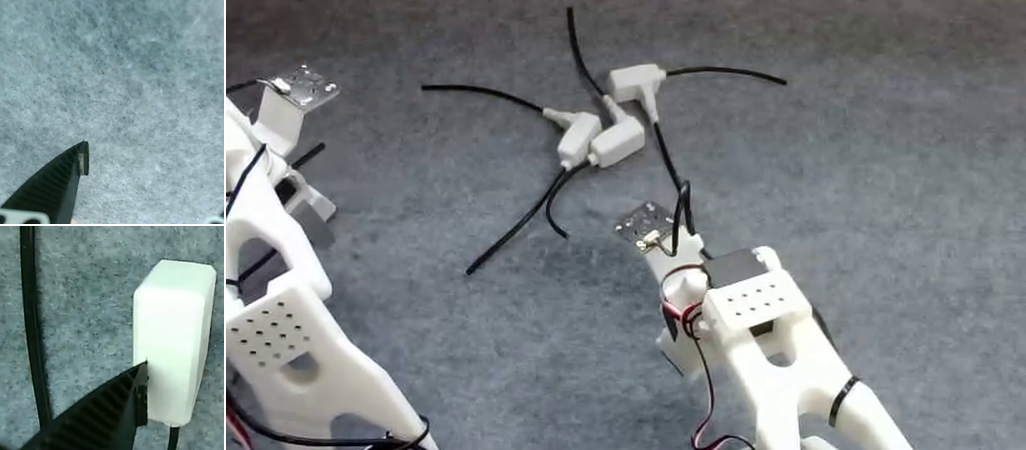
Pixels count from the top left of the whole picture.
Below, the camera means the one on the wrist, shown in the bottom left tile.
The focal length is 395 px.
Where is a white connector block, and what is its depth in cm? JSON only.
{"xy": [173, 338], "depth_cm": 12.0}
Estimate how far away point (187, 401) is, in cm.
12.8
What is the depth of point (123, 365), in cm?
14.7
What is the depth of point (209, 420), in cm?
15.1
